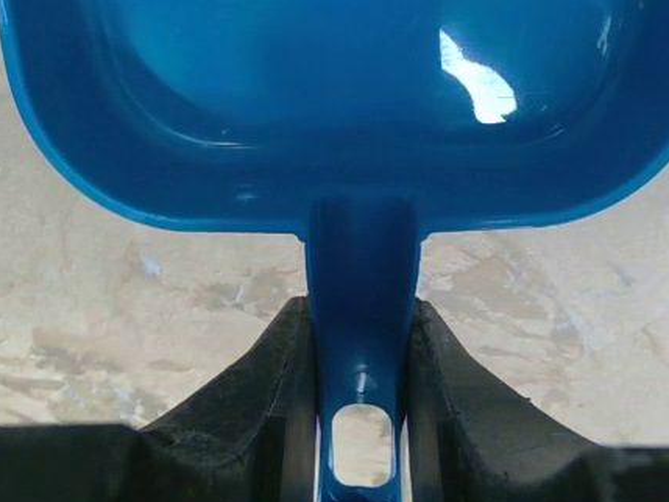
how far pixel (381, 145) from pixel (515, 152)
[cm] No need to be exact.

3

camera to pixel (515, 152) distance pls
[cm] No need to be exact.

13

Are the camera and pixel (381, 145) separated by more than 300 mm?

nope

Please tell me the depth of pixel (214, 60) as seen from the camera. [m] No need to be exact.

0.13

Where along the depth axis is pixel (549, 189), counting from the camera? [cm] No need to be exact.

12

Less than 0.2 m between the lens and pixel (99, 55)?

yep

